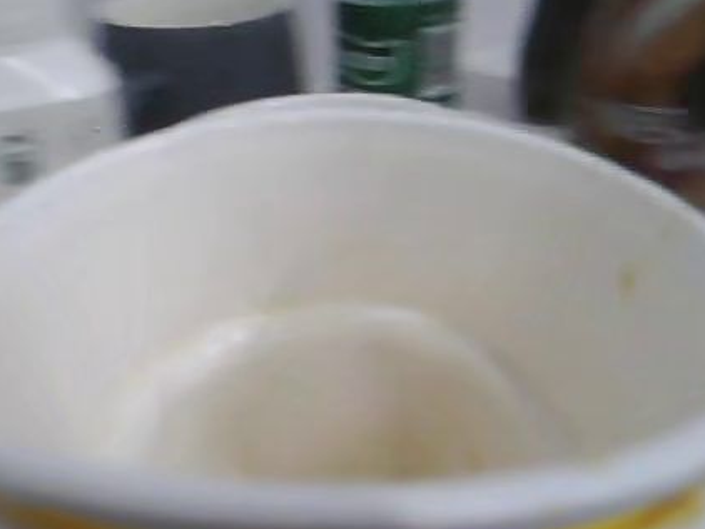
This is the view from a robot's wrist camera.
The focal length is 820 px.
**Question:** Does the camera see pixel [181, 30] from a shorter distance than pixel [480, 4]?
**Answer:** yes

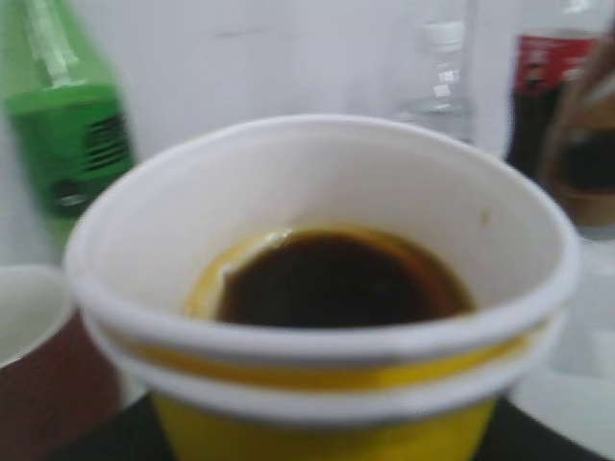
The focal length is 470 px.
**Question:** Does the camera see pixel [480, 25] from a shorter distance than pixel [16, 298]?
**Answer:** no

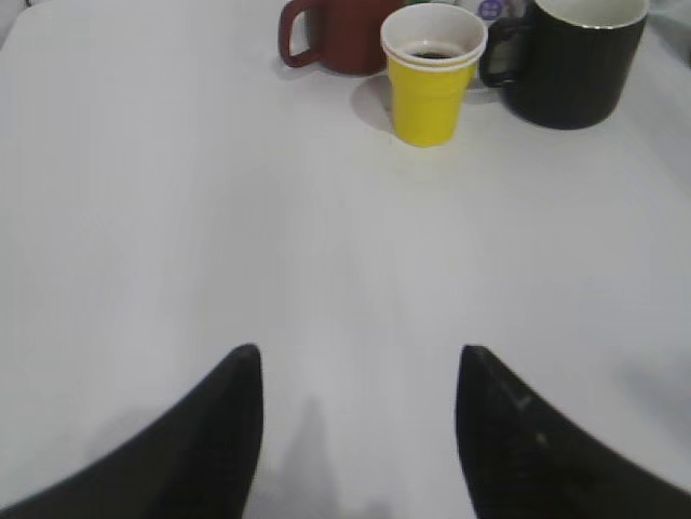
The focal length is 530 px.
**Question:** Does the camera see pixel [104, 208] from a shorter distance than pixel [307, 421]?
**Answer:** no

